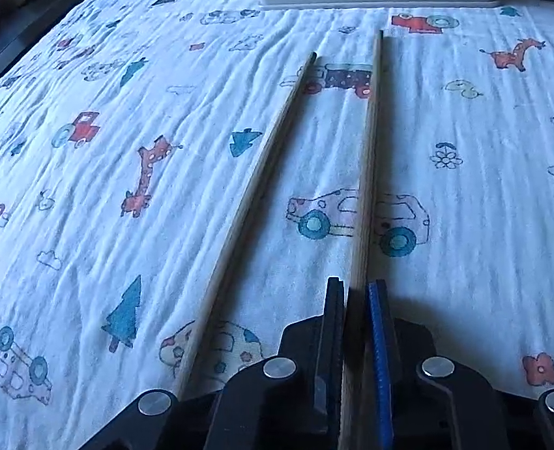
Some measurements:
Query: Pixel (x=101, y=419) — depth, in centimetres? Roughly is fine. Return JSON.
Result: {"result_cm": 13}
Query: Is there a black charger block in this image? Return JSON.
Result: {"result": false}
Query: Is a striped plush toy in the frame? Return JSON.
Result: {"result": false}
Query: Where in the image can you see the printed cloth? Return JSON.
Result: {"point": [548, 111]}
